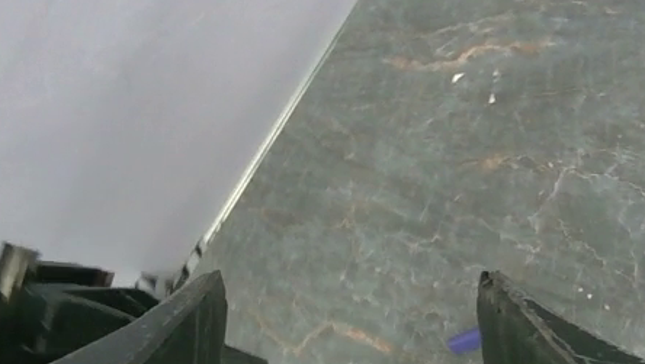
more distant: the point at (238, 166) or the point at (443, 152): The point at (238, 166)
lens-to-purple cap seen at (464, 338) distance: 44 cm
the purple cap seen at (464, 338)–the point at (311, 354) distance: 16 cm
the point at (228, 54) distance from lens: 72 cm
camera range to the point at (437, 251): 49 cm
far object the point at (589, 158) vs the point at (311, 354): The point at (311, 354)
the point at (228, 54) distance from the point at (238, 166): 13 cm
